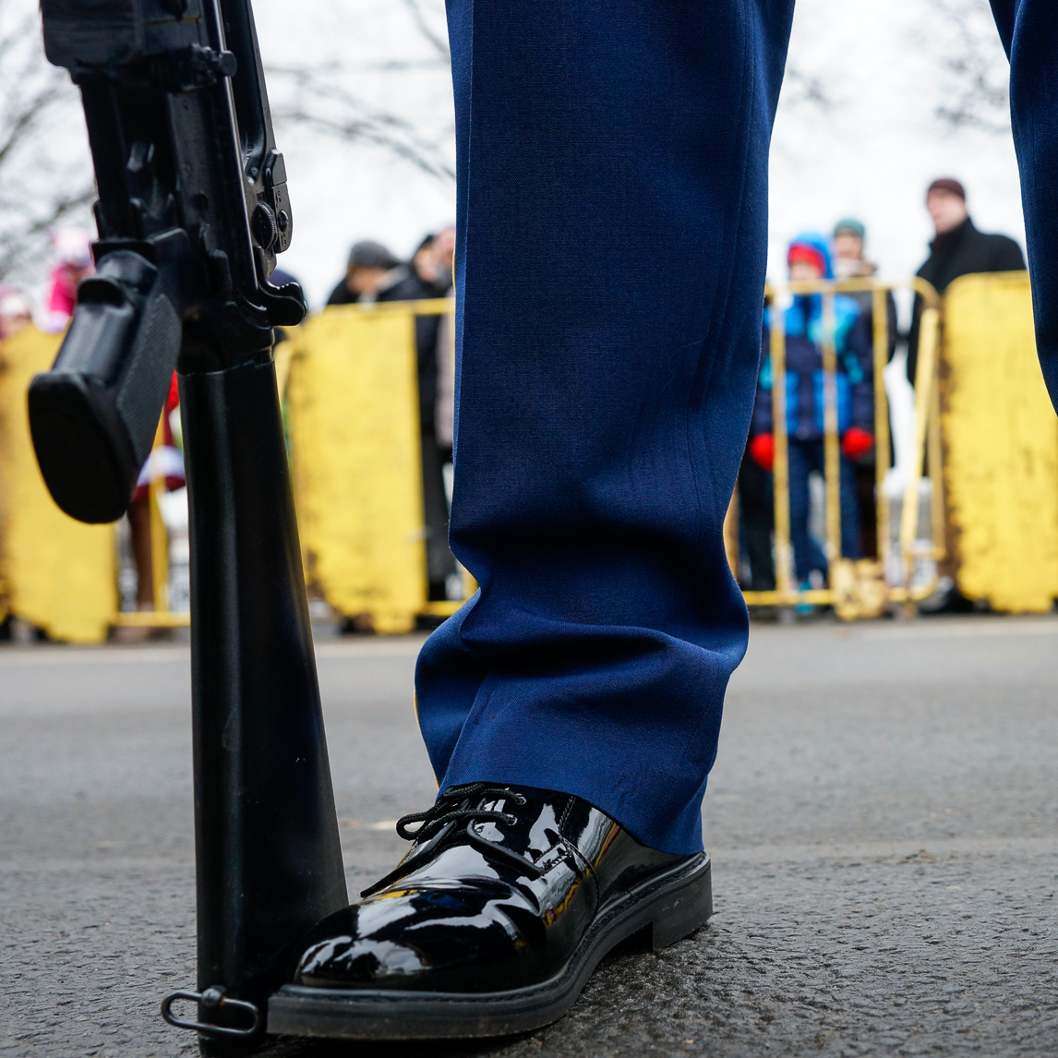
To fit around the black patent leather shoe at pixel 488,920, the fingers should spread 12 cm.
